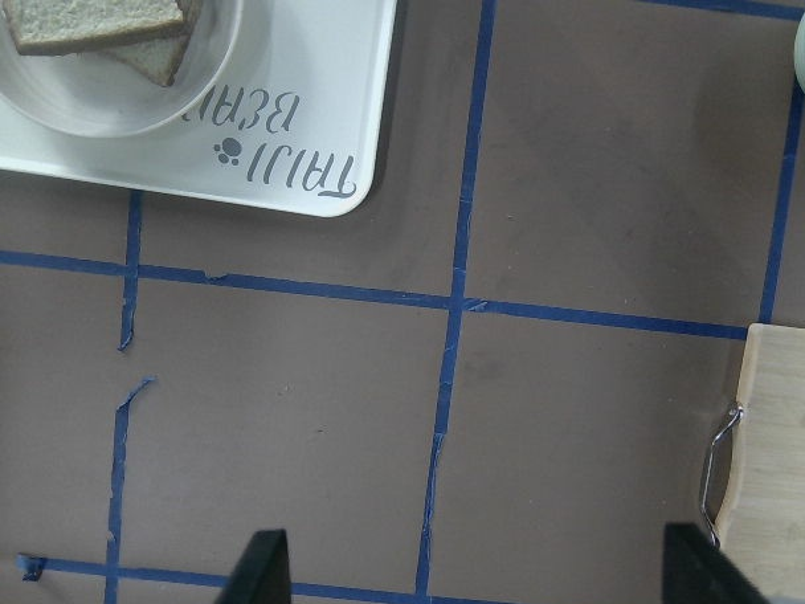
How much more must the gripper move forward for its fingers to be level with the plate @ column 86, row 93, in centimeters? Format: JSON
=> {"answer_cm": 30.9}
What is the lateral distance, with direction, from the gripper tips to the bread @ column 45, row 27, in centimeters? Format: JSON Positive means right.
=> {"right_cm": -25.6}
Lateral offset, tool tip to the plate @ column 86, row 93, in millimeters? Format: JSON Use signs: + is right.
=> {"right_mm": -261}
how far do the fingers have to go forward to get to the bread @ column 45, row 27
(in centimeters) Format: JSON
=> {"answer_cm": 25.5}
